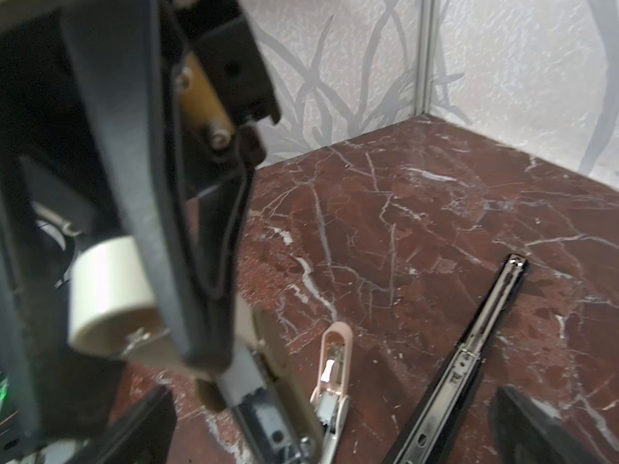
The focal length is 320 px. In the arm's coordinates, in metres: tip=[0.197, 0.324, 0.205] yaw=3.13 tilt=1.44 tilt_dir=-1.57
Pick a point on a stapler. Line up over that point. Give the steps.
Stapler: pixel (274, 413)
Spot straight below the gripper: below the picture
Offset right in the picture ≈ -0.016 m
Offset up in the picture ≈ 0.000 m
Picture right, in the arm's axes = (cos(yaw), sin(yaw)) = (cos(3.13), sin(3.13)) = (-1.000, 0.012)
Picture up, in the arm's axes = (-sin(yaw), cos(yaw)) = (-0.012, -1.000)
Move = offset right × picture right + offset up × picture up = -0.016 × (-1.000, 0.012) + 0.000 × (-0.012, -1.000) = (0.016, 0.000) m
Target = tip + move = (0.197, 0.324) + (0.016, 0.000) = (0.213, 0.324) m
Length of the move = √(0.016² + 0.000²) = 0.016 m
Lined up before the move (within 0.02 m)? 0.016 < 0.02, so yes
